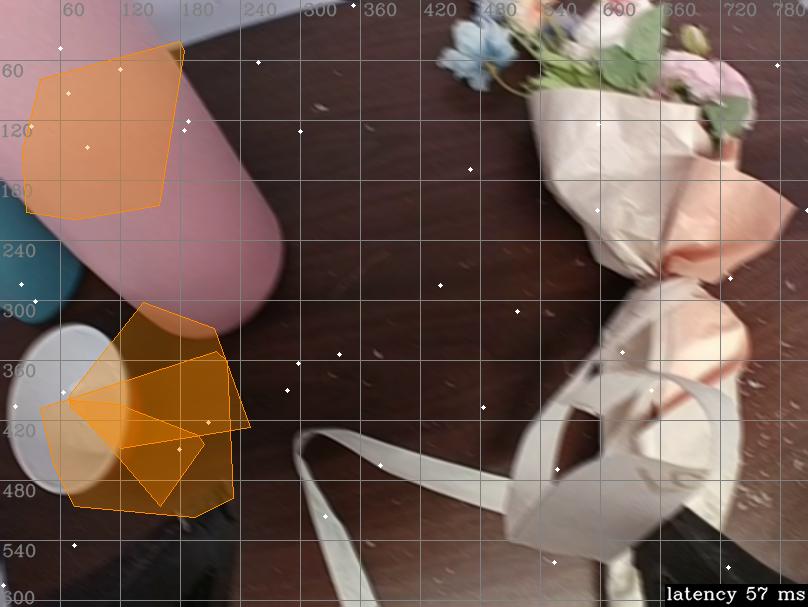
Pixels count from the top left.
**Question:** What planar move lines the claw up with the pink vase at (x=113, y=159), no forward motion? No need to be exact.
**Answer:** 14 centimeters left, then 6 centimeters up

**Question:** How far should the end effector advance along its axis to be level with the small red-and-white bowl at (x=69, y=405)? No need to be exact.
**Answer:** 15 centimeters

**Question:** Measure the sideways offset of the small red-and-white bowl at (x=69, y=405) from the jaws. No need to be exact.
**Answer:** 27 centimeters left

